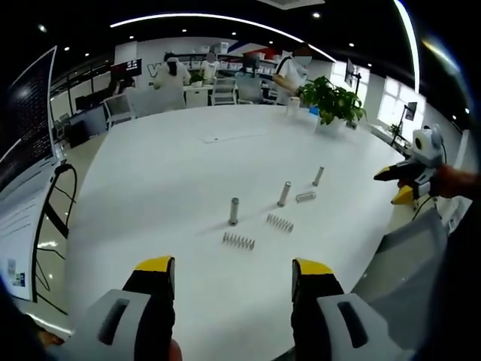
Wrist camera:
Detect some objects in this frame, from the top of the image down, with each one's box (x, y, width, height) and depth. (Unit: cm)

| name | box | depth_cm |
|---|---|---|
| black monitor | [243, 53, 17, 17] | 312.7 |
| green potted plant | [190, 71, 15, 16] | 287.2 |
| gray office chair | [236, 75, 39, 29] | 210.3 |
| green potted plant | [301, 76, 65, 53] | 61.5 |
| gray office chair | [211, 78, 26, 27] | 265.4 |
| gray office chair | [132, 85, 54, 32] | 106.5 |
| white cup | [286, 96, 15, 22] | 89.2 |
| metal bolt | [277, 181, 15, 26] | 31.9 |
| metal bolt | [228, 198, 11, 28] | 27.3 |
| metal spring | [266, 214, 27, 19] | 29.5 |
| metal spring | [222, 232, 34, 18] | 25.7 |

